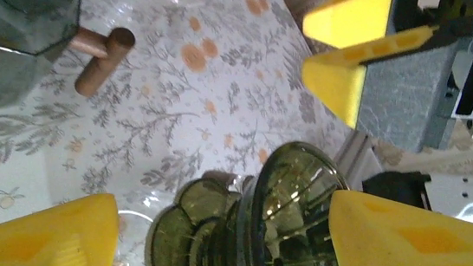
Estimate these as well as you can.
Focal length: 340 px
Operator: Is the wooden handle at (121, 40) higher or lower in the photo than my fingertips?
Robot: higher
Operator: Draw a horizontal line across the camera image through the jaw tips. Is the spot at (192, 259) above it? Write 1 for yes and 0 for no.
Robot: 0
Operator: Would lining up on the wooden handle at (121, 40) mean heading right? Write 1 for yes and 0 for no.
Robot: 0
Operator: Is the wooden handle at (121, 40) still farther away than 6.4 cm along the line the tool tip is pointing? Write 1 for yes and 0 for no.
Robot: 1
